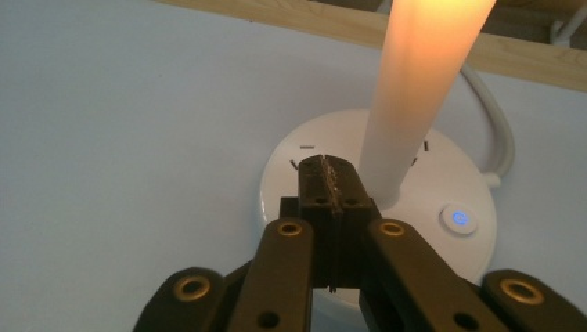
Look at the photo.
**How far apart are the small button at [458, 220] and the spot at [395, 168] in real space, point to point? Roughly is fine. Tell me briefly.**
About 47 millimeters, straight-line.

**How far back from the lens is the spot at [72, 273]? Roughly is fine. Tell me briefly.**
It's 159 millimeters away.

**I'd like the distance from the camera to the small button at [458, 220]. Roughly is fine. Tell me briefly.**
About 139 millimeters.

